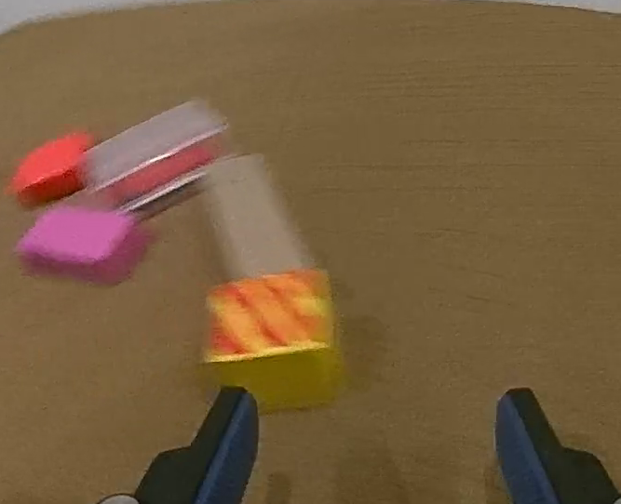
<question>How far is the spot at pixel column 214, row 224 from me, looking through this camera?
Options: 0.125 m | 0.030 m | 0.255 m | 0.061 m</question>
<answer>0.255 m</answer>
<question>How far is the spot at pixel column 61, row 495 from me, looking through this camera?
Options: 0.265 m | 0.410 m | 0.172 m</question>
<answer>0.172 m</answer>
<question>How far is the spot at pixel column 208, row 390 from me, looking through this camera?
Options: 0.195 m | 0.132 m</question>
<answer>0.195 m</answer>
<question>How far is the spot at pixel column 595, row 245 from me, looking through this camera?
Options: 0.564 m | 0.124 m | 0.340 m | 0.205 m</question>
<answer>0.205 m</answer>
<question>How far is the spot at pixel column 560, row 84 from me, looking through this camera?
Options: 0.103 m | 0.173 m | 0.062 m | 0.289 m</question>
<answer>0.289 m</answer>
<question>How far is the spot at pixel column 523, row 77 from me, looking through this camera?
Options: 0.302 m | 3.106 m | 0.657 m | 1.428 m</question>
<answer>0.302 m</answer>
